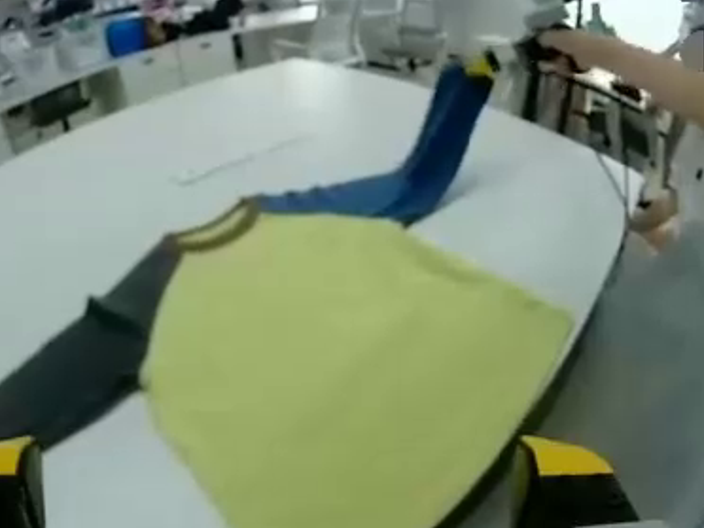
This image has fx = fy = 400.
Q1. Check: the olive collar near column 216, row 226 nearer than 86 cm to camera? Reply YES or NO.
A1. YES.

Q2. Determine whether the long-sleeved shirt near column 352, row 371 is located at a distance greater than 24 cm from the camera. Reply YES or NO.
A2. YES.

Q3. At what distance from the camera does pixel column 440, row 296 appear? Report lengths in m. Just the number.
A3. 0.42

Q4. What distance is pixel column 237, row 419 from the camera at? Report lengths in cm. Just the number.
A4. 30

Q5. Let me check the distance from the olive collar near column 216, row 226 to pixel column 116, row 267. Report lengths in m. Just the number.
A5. 0.14

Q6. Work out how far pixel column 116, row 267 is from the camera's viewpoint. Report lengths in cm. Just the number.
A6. 44

